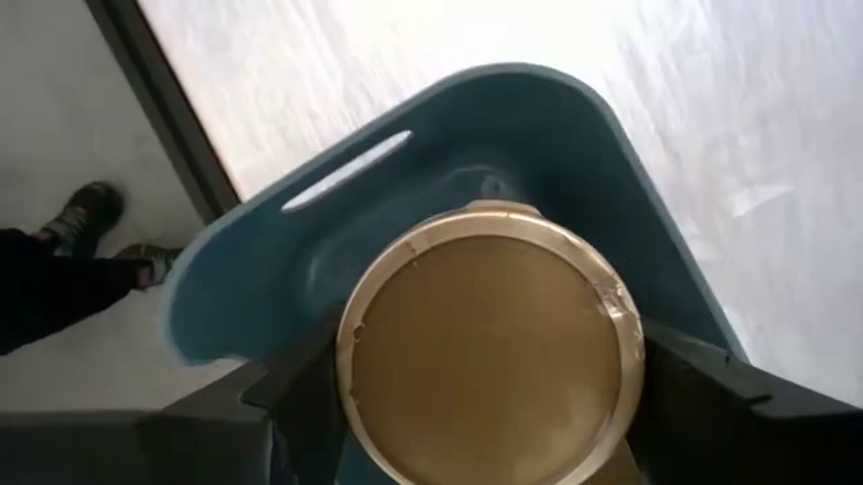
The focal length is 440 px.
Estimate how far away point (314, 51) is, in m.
0.19
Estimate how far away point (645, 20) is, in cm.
18.9
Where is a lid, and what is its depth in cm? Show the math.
Location: (490, 344)
Edge pixels: (337, 343), (641, 343)
Apparent size = 641 - 337 = 304 px
Physical size ≈ 5.8 cm
Depth = focal length * physical size / apparent size = 440 * 5.8 / 304 = 8.4 cm
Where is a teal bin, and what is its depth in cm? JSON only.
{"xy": [510, 134], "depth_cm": 16.3}
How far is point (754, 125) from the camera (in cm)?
19.3
